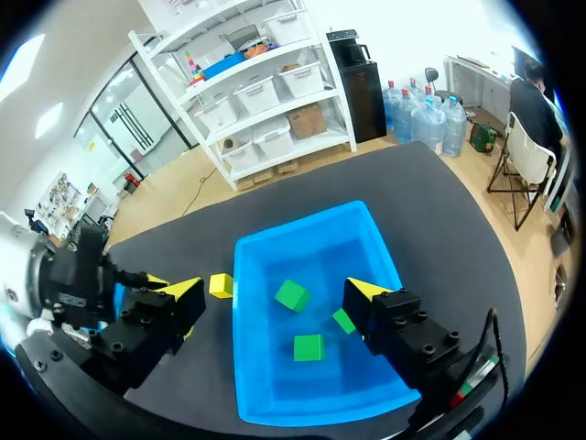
Operator: More than 80 cm between the camera and pixel (385, 72)?
A: No
B: Yes
Robot: B: Yes
Operator: Estimate the camera's range to pixel (228, 97).
A: 43.3 cm
B: 120.3 cm
C: 25.9 cm
D: 72.1 cm
Robot: B: 120.3 cm
Operator: Find the depth of pixel (266, 91).
A: 31.9 cm
B: 60.0 cm
C: 113.0 cm
Robot: C: 113.0 cm
Operator: In this picture, how far from the camera is pixel (203, 75)?
A: 62.3 cm
B: 103.3 cm
Robot: B: 103.3 cm
Operator: Check which of pixel (151, 188) and pixel (424, 173) is farther from the camera.
A: pixel (151, 188)
B: pixel (424, 173)
Robot: A: pixel (151, 188)
Operator: What's the spatial distance between pixel (203, 75) and pixel (151, 188)?
A: 149.3 cm
B: 272.2 cm
Robot: B: 272.2 cm
